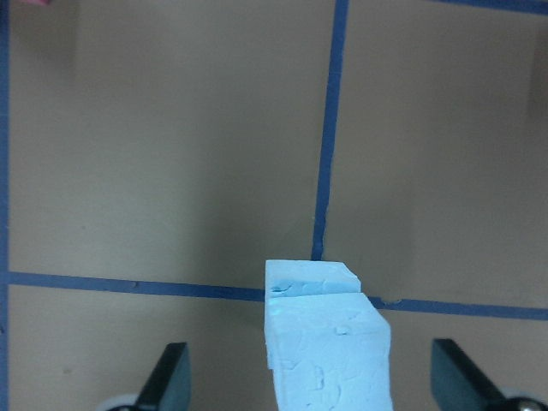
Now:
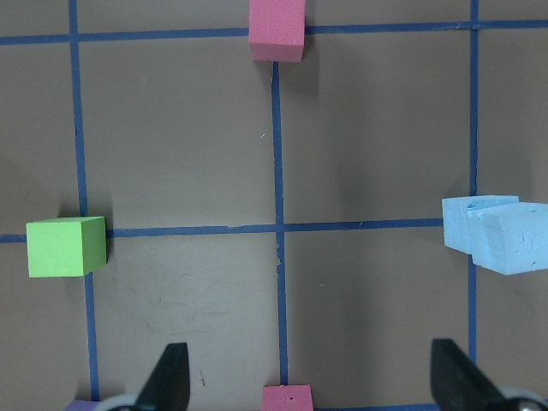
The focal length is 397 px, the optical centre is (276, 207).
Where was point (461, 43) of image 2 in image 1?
[320, 15]
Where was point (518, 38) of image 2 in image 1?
[413, 19]
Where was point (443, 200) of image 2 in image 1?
[268, 263]
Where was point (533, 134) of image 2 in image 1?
[420, 176]
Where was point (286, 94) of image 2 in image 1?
[25, 63]
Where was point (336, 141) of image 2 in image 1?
[102, 150]
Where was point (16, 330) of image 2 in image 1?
out of view
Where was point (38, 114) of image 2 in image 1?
out of view
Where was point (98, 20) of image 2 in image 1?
out of view
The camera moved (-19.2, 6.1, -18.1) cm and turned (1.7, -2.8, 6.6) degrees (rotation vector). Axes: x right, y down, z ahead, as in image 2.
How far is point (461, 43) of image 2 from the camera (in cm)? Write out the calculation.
Match in image 1: (320, 15)
Lens distortion: small
Corrected for the turn = (320, 15) rotated by (-1.7, 2.8, -6.6) degrees = (317, 24)
Shift in x = 317 - 461 = -144 px
Pixels from centre = 317 - 276 = 41 px
Depth = (focal length * move right - pixels from centre * move ahead) / shift = (397 * (-19.2) - 41 * (-18.1)) / (-144) = (-7622.4 - (-742.1)) / (-144) = -6880.3 / (-144) = 47.8 cm
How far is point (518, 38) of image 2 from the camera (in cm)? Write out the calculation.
Match in image 1: (413, 19)
Lens distortion: small
Corrected for the turn = (413, 19) rotated by (-1.7, 2.8, -6.6) degrees = (411, 15)
Shift in x = 411 - 518 = -107 px
Pixels from centre = 411 - 276 = 135 px
Depth = (focal length * move right - pixels from centre * move ahead) / shift = (397 * (-19.2) - 135 * (-18.1)) / (-107) = (-7622.4 - (-2443.5)) / (-107) = -5178.9 / (-107) = 48.4 cm
